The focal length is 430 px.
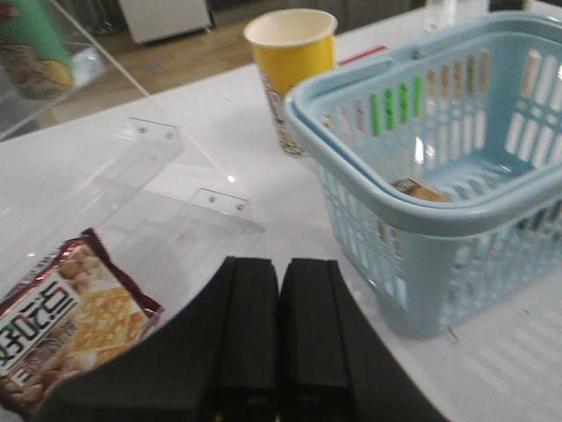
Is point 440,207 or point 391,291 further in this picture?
point 391,291

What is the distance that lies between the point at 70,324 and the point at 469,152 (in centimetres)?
48.8

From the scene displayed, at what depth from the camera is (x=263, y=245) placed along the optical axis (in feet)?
1.70

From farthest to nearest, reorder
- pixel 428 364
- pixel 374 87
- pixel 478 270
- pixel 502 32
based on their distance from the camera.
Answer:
pixel 502 32 > pixel 374 87 > pixel 428 364 > pixel 478 270

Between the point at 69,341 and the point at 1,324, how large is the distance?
57 mm

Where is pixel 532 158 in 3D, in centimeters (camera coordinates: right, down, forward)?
(30.0, -3.9, 51.9)

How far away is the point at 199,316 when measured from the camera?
8.5 centimetres

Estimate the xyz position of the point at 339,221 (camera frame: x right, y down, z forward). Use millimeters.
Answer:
(60, 32, 450)

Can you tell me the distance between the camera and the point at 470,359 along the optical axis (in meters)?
0.38

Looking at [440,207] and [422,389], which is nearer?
[440,207]

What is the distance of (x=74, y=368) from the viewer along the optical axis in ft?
1.22

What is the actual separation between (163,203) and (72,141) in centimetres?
29.1

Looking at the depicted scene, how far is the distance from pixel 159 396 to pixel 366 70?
41.1cm

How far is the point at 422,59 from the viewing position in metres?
0.46

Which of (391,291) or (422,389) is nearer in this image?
(422,389)

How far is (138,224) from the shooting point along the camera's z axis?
22.95 inches

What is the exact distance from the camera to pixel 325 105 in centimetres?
42.7

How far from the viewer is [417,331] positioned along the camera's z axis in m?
0.40

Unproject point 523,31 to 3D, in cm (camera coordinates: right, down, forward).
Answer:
(26.2, -17.3, 47.0)

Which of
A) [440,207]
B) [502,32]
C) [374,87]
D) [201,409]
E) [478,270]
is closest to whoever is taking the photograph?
[201,409]

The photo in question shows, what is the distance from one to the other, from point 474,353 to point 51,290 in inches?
14.48

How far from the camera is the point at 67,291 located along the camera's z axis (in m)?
0.37

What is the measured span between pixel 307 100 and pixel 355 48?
55.2 cm
